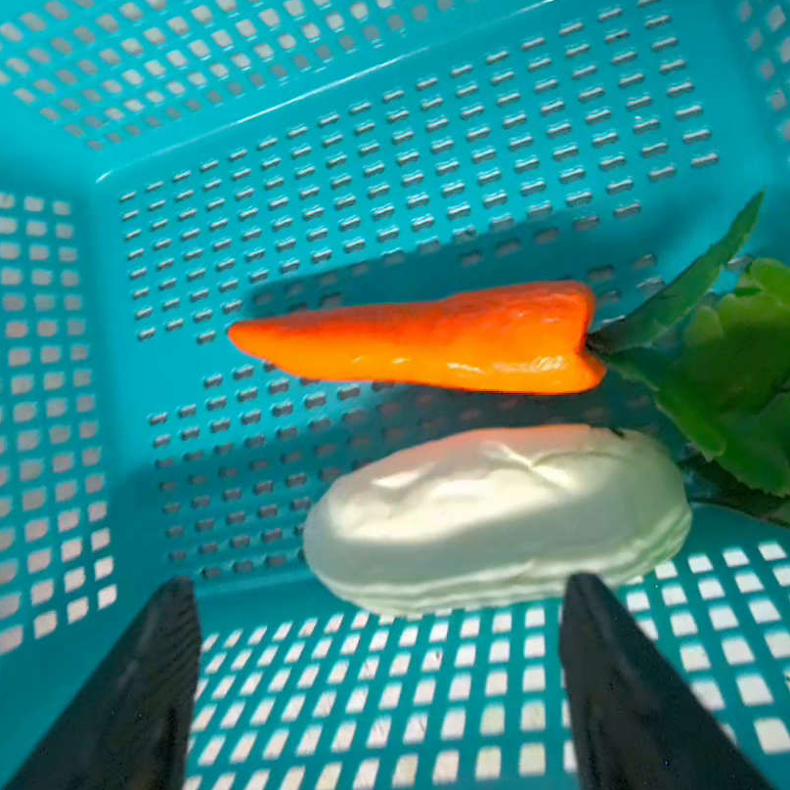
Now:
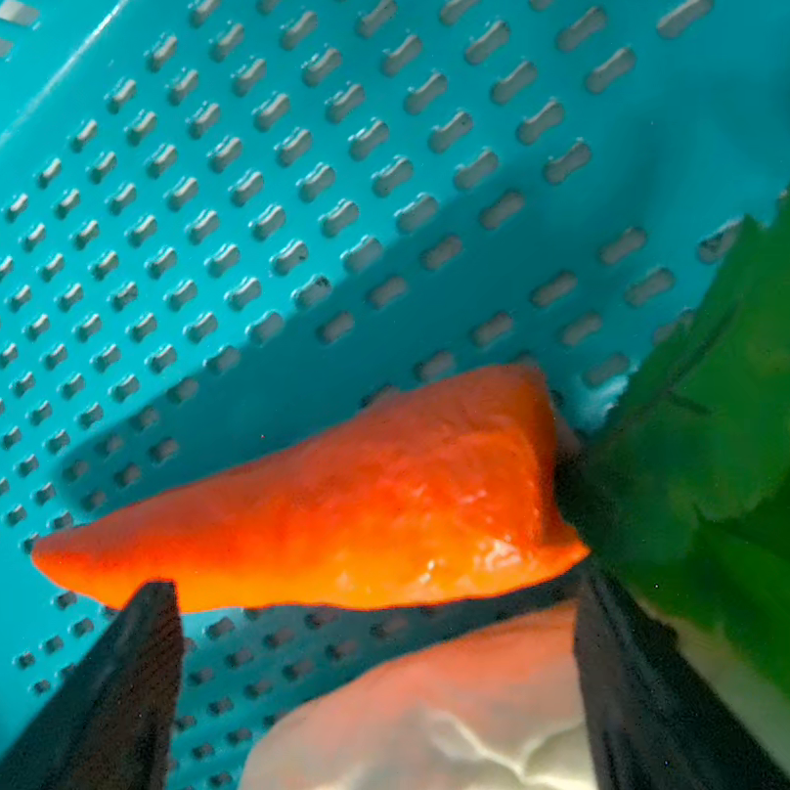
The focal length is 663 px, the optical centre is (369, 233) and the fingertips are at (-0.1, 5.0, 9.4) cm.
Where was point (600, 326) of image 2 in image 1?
[618, 298]
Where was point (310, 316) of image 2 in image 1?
[457, 247]
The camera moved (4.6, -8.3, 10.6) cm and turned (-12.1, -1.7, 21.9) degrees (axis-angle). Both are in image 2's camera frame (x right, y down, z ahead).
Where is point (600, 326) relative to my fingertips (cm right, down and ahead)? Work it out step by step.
In image 1: (618, 298)
Lens distortion: small
Without the rotation = (618, 298) rotated by (12.1, 1.7, -21.9) degrees = (624, 56)
Shift in y = 56 - 326 = -270 px
Pixels from centre = 56 - 233 = -177 px
Depth = (focal length · move down - pixels from centre · move ahead) / shift = (663 · (-8.3) - (-177) · 10.6) / (-270) = (-5502.9 - (-1876.2)) / (-270) = -3626.7 / (-270) = 13.4 cm
Right of the camera ≈ 4.7 cm
Down from the camera ≈ 1.7 cm
From the fingertips = (right, down, depth) - fingertips = (4.7, 1.7, 13.4) - (-0.1, 5.0, 9.4) = (4.8, -3.3, 4.0) cm
Between the fingers? no
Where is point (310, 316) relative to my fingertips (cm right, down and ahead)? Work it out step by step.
In image 1: (457, 247)
Lens distortion: small
Without the rotation = (457, 247) rotated by (12.1, 1.7, -21.9) degrees = (451, 70)
Shift in y = 70 - 316 = -246 px
Pixels from centre = 70 - 233 = -163 px
Depth = (focal length · move down - pixels from centre · move ahead) / shift = (663 · (-8.3) - (-163) · 10.6) / (-246) = (-5502.9 - (-1727.8)) / (-246) = -3775.1 / (-246) = 15.3 cm
Right of the camera = (x - centre x) · depth / focal length = (310 - 369) · 15.3 / 663 = -1.4 cm
Down from the camera = (y - centre y) · depth / focal length = (316 - 233) · 15.3 / 663 = 1.9 cm
From the fingertips = (right, down, depth) - fingertips = (-1.4, 1.9, 15.3) - (-0.1, 5.0, 9.4) = (-1.3, -3.1, 5.9) cm
Between the fingers? no
